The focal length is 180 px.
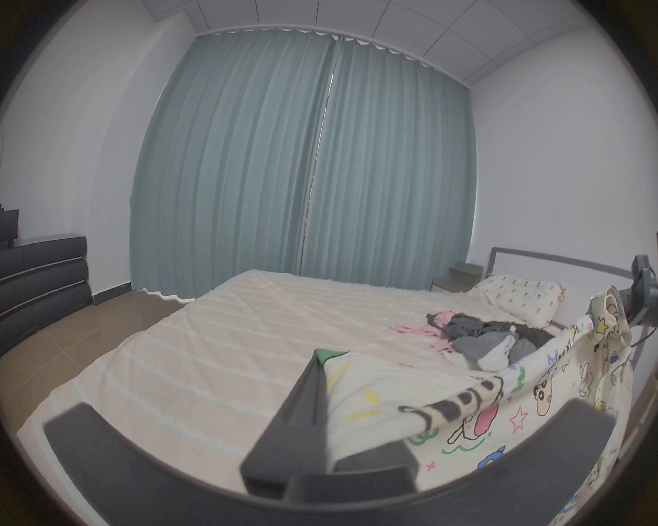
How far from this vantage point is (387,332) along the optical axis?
549 mm

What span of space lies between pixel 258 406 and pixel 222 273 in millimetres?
1312

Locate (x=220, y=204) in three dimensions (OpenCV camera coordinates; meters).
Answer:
(-0.827, -0.446, 1.215)

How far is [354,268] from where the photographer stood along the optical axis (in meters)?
1.44

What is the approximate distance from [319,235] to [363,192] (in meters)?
0.49

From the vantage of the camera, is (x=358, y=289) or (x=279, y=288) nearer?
(x=279, y=288)

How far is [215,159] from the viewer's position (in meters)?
1.14

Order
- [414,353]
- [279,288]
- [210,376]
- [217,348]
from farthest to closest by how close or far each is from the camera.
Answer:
1. [279,288]
2. [414,353]
3. [217,348]
4. [210,376]

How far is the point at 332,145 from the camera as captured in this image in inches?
48.88

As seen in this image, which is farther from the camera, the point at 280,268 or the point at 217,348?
the point at 280,268

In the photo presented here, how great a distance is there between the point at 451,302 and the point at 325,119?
163.3 cm

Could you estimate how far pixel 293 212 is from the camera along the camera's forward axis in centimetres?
129.1

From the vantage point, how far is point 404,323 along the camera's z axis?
0.63 meters

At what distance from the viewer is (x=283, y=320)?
21.48 inches

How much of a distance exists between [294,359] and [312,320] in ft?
0.67

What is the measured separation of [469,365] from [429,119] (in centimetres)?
201.6

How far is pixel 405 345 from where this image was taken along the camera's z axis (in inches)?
18.83

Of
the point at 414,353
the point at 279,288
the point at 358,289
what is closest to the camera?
the point at 414,353

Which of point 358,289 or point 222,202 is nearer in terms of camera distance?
point 358,289

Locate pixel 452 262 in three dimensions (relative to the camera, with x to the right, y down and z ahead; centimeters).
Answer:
(129.4, 0.4, 161.1)

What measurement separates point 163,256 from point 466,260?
292.1 centimetres

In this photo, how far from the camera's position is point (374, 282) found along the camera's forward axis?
1481mm

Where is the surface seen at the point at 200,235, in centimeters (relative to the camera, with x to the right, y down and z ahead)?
(-102.4, -21.7, 123.4)
